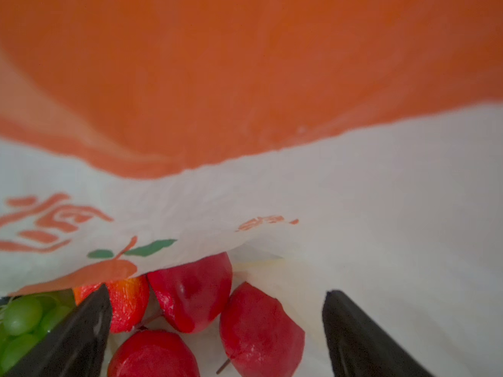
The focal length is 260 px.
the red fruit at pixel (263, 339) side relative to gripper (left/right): right
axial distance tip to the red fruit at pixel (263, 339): 2 inches
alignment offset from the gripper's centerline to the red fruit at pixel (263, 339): right 1 inch, down 4 inches
